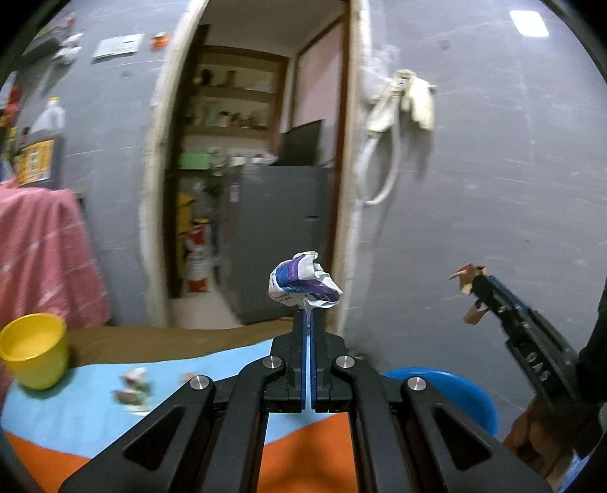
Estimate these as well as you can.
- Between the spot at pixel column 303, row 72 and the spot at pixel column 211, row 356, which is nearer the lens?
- The spot at pixel column 211, row 356.
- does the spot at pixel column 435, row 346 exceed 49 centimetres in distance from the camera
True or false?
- True.
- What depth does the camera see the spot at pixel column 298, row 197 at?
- 115.1 centimetres.
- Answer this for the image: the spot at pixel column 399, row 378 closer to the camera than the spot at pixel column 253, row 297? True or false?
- True.
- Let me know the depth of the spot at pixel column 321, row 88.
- 126.4 centimetres.
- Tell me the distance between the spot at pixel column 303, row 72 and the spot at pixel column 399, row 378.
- 206.5 centimetres.
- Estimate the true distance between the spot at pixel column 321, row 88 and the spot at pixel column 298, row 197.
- 84.9 centimetres.
